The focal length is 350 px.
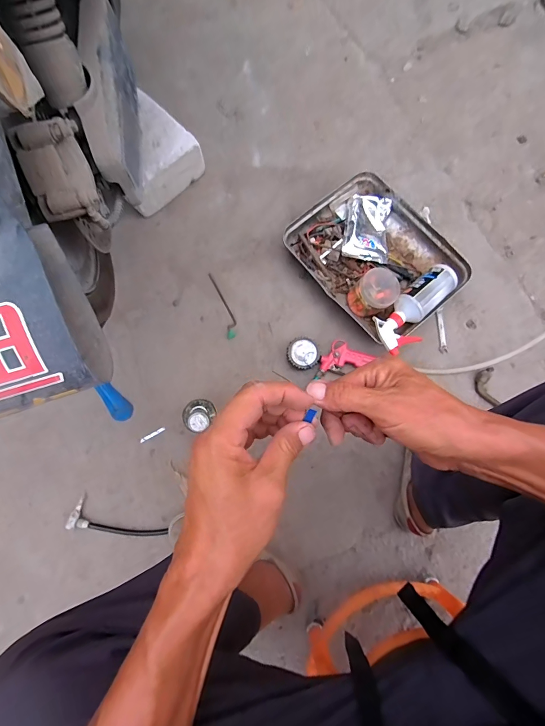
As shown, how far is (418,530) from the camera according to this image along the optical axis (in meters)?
0.65

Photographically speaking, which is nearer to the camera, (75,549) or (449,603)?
(449,603)

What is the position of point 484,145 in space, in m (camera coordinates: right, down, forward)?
(0.555, -0.569, 0.929)

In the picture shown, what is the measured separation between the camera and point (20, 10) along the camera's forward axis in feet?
1.08

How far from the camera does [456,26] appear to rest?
3.302 ft

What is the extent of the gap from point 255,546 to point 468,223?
94.0cm

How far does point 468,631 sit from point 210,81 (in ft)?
4.08

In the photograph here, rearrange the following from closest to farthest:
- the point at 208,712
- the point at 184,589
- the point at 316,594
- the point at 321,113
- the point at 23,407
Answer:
the point at 184,589 → the point at 23,407 → the point at 208,712 → the point at 316,594 → the point at 321,113

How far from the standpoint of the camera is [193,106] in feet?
3.10

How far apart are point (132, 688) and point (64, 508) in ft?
2.00

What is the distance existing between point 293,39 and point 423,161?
1.627ft

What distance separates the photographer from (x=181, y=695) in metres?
0.22

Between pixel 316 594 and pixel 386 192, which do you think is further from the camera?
pixel 386 192

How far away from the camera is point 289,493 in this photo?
72.8cm

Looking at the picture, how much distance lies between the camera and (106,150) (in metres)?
0.39

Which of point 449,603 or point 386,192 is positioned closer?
point 449,603

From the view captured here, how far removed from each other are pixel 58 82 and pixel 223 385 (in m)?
0.54

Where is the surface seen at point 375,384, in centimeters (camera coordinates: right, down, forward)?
(8.4, 1.8, 28.9)

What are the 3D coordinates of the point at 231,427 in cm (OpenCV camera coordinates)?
(-2.8, 4.3, 23.6)

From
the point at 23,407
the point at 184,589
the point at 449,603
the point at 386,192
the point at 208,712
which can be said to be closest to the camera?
the point at 184,589

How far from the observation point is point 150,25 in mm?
1015

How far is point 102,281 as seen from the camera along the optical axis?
54.3 centimetres

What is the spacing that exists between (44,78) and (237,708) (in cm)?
62.7
